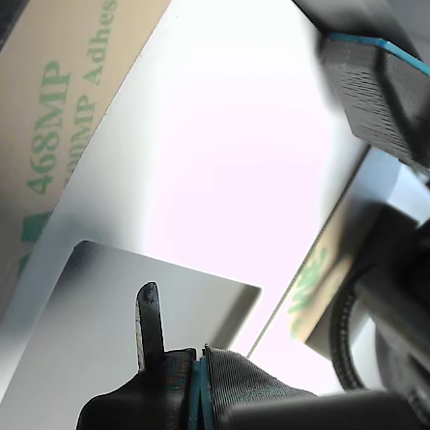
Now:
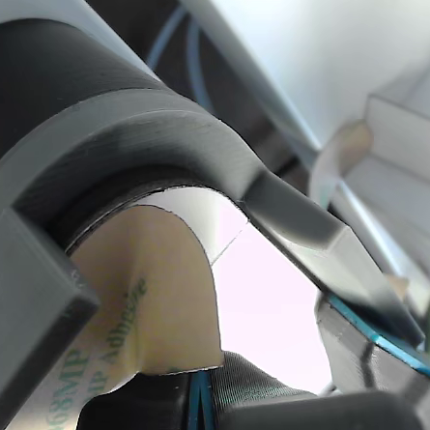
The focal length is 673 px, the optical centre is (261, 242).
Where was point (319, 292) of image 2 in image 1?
[317, 31]
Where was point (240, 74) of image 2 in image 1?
out of view
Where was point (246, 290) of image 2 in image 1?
[237, 12]
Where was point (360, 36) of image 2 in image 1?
out of view
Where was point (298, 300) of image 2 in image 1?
[296, 35]
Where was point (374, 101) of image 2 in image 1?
out of view
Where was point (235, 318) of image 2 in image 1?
[230, 47]
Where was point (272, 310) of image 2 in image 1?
[270, 44]
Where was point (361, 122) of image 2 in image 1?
out of view
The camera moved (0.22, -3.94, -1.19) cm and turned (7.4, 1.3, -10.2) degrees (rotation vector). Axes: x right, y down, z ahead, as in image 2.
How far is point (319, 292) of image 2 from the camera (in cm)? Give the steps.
Match in image 1: (317, 31)
Lens distortion: too large to triangulate
Depth ≈ 16.6 cm
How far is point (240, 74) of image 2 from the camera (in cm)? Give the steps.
Match in image 1: out of view, so can't triangulate
Depth ≈ 28.3 cm
